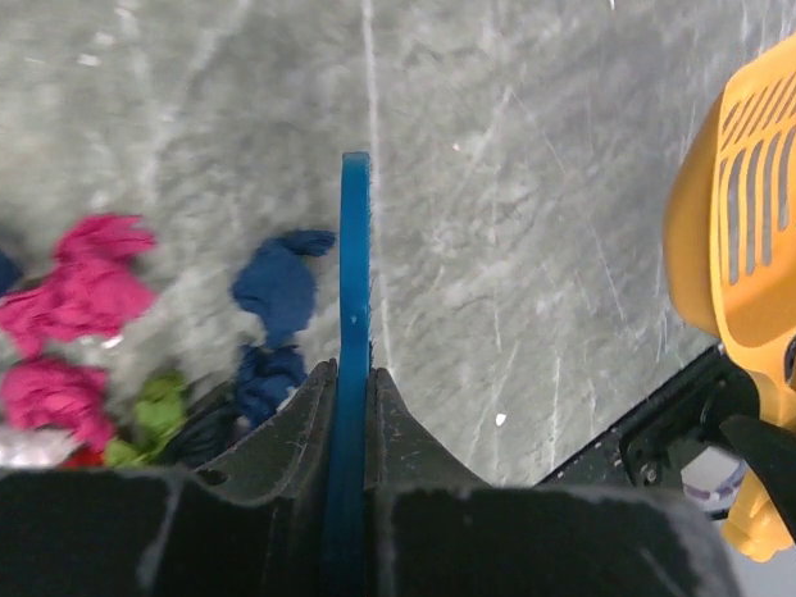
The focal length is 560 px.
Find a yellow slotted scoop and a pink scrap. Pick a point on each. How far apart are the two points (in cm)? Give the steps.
Yellow slotted scoop: at (782, 185), depth ≈ 22.0 cm
Pink scrap: at (50, 393), depth ≈ 24.0 cm
Offset in the image plane ≈ 31.8 cm
Depth offset = 24.0 - 22.0 = 2.0 cm
Total distance = sqrt(offset in the image plane^2 + depth offset^2) = sqrt(31.8^2 + 2.0^2) = 31.9 cm
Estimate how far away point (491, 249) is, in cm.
33.2
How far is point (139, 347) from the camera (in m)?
0.264
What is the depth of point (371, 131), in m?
0.281
